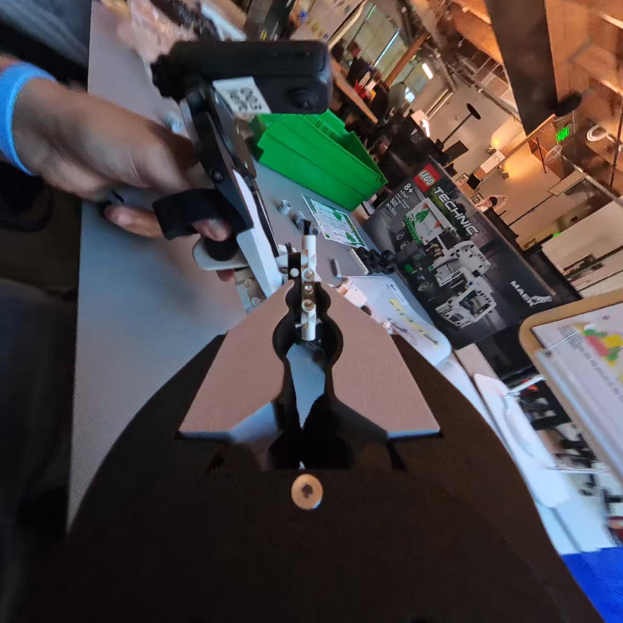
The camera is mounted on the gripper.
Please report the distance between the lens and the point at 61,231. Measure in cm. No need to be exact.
88 centimeters
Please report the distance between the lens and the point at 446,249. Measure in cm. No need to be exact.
53 centimeters
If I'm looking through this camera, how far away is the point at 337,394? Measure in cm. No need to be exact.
7 centimeters
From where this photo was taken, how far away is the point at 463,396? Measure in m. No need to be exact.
0.07 meters
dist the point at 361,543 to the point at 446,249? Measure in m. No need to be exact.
0.58 meters
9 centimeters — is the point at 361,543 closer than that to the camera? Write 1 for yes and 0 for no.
1
